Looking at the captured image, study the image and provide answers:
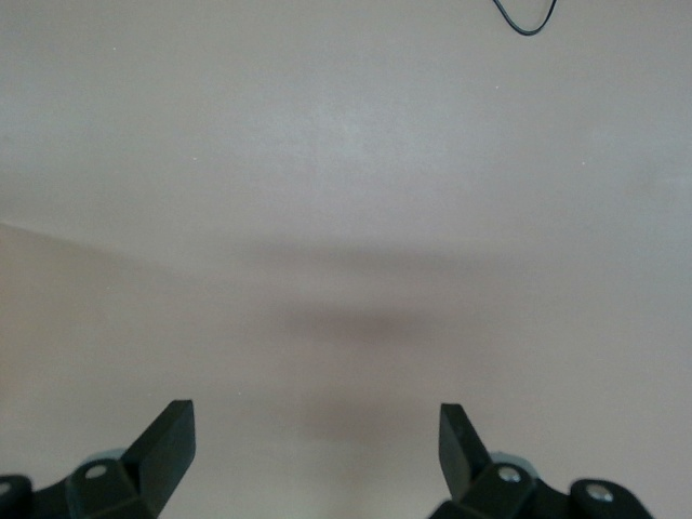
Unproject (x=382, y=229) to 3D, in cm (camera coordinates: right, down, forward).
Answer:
(3.9, -3.5, 56.7)

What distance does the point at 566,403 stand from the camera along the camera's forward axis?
0.609 m

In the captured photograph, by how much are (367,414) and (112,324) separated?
37.0 centimetres

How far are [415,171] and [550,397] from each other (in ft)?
1.212

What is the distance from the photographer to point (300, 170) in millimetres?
552

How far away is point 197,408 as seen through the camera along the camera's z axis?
66.7cm

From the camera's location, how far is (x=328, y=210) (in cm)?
56.1

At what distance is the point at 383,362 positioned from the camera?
60.0 cm

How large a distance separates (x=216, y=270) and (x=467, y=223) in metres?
0.339

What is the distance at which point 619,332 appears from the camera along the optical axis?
0.593 metres

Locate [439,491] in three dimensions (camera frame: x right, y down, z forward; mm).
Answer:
(140, 380, 698)

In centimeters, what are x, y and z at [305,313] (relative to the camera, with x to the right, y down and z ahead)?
(-6.4, 7.7, 58.6)

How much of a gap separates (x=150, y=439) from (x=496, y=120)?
53.8 cm

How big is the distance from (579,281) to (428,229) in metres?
0.215

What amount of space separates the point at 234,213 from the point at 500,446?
535 mm

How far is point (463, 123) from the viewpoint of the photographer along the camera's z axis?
21.43 inches

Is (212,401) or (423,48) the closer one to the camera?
(423,48)

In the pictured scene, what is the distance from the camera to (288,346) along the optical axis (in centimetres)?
59.3

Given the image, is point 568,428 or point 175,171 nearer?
point 175,171

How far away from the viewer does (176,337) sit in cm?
58.9
